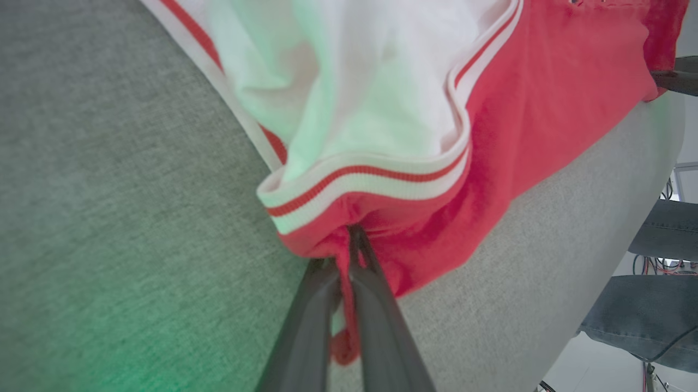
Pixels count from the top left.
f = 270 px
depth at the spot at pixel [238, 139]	87 mm
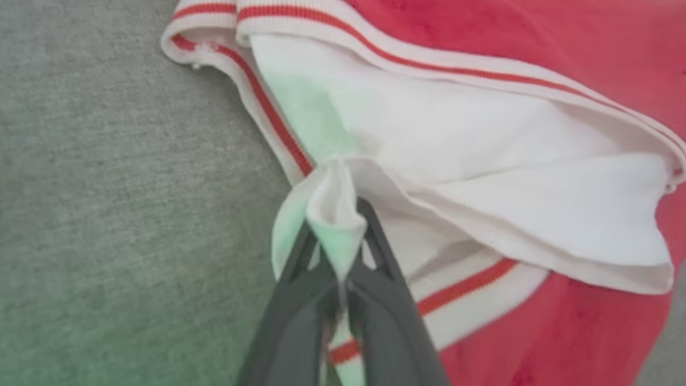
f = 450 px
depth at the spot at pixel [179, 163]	112 mm
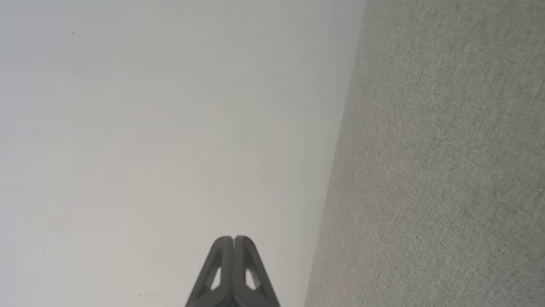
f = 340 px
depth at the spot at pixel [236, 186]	566 mm
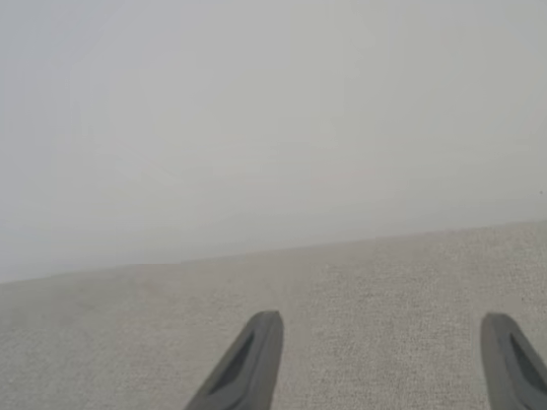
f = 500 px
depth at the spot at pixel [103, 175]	653 mm
